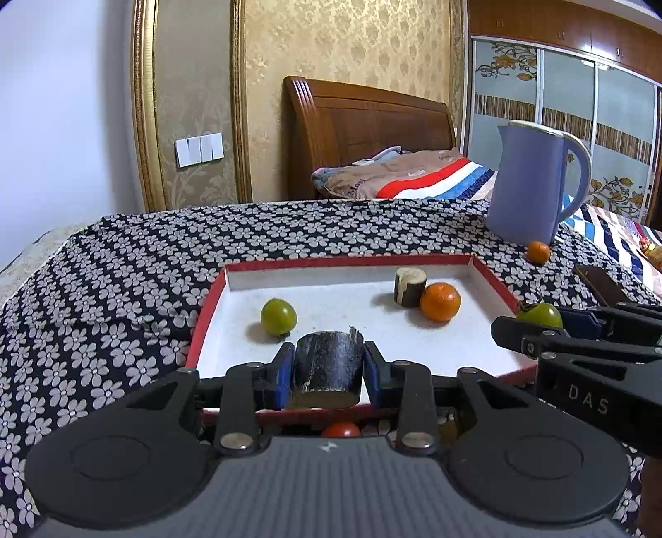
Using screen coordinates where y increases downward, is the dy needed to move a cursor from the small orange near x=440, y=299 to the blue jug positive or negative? negative
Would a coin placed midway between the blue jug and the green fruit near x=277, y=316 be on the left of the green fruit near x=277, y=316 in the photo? no
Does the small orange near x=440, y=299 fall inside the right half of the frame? yes
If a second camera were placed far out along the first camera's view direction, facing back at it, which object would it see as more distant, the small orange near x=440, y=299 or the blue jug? the small orange
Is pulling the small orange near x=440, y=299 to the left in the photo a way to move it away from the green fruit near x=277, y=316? no
